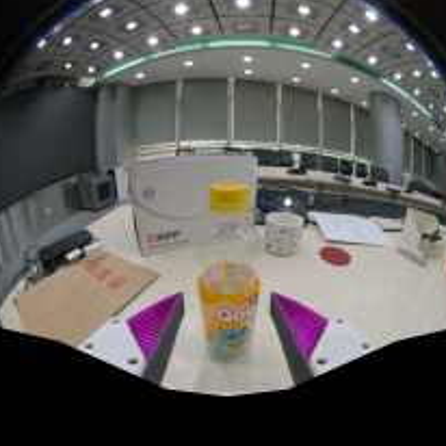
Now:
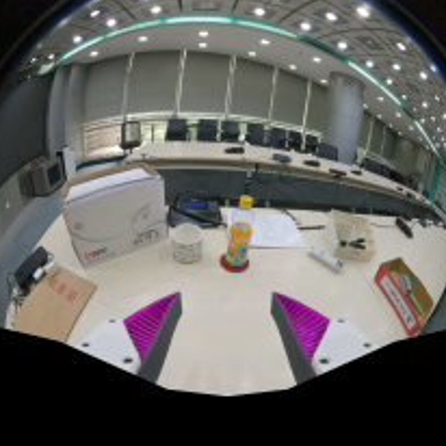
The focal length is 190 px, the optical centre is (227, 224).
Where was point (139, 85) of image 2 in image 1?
[191, 113]
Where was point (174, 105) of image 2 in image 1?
[227, 134]
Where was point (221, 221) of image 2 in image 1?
[310, 220]
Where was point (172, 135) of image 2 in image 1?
hidden
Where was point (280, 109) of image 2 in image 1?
[328, 136]
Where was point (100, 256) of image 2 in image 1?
[169, 242]
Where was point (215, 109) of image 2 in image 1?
[268, 139]
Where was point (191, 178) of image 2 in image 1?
hidden
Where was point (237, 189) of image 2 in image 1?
hidden
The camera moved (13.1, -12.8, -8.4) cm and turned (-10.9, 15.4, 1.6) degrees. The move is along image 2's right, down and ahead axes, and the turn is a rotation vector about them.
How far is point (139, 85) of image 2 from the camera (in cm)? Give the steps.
Same point in image 1: (191, 113)
Lens distortion: too large to triangulate
Depth by eye ≈ 339.1 cm
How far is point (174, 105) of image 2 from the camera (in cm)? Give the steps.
Same point in image 1: (227, 134)
Lens distortion: too large to triangulate
Depth by eye ≈ 404.2 cm
